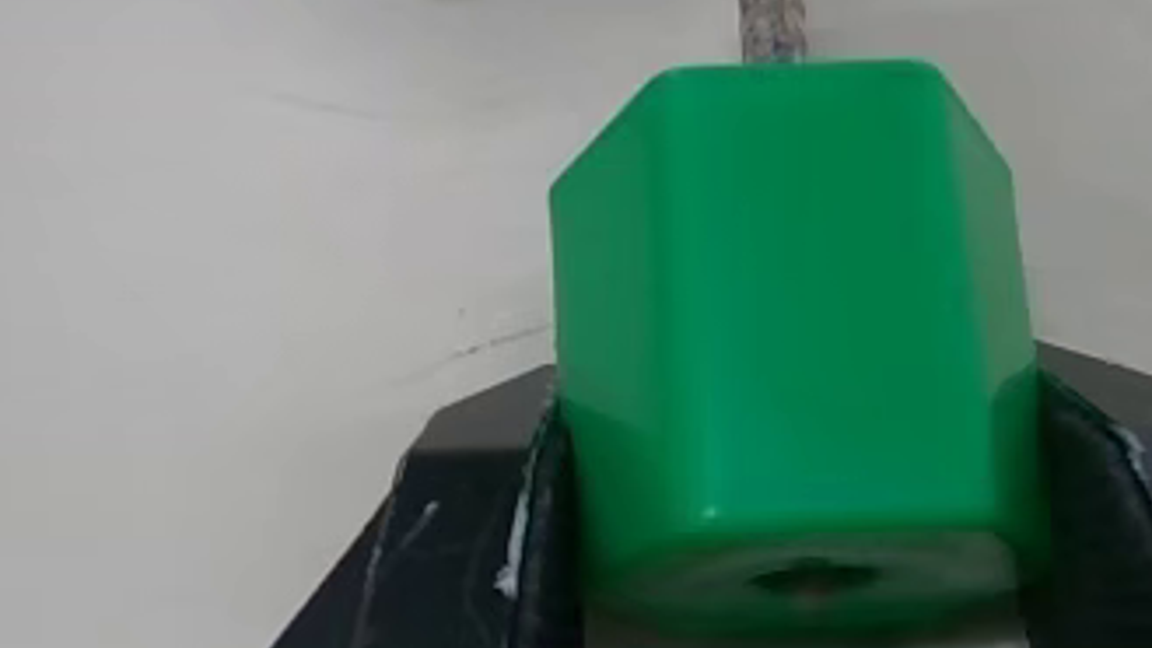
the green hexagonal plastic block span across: 1.2 inches
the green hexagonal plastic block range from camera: 3.1 inches
